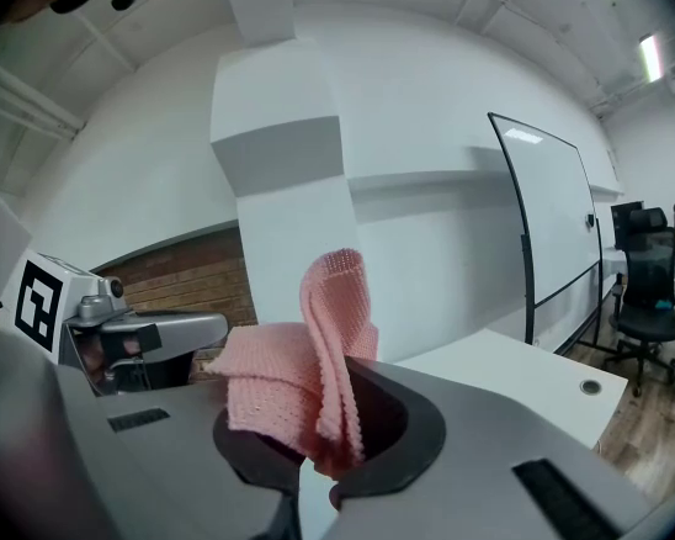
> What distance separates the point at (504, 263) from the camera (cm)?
roughly 85.1 centimetres
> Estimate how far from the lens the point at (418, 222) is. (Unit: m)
roughly 0.807 metres
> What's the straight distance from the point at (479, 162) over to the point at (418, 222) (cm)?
roughly 43.0 centimetres
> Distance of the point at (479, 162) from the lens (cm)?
roughly 65.9 centimetres
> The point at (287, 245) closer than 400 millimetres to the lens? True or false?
false
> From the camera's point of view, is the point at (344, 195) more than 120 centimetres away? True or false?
false
